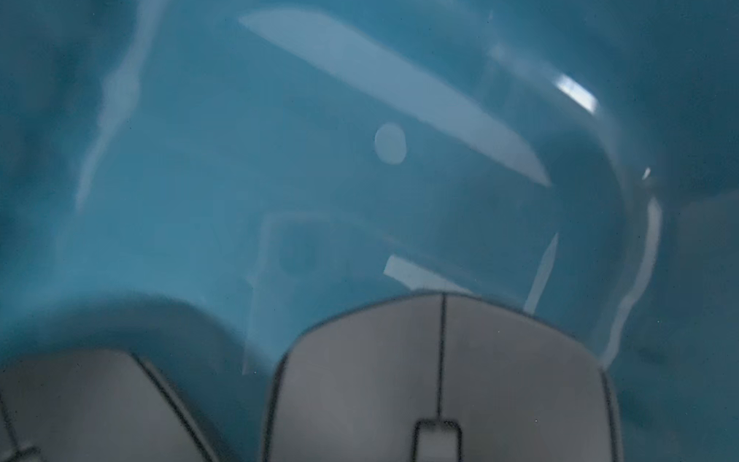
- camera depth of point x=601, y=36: 110 mm
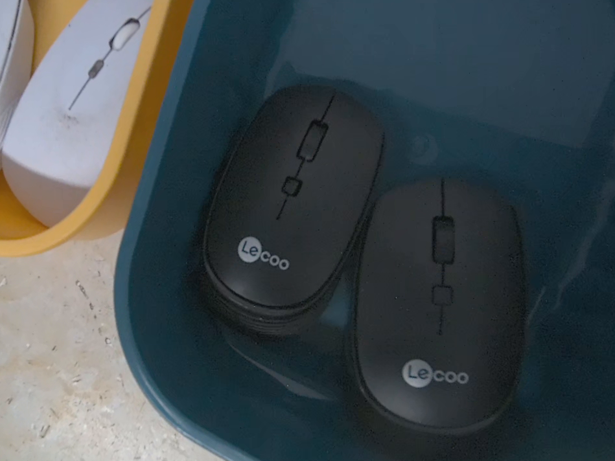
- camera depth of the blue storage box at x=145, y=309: 139 mm
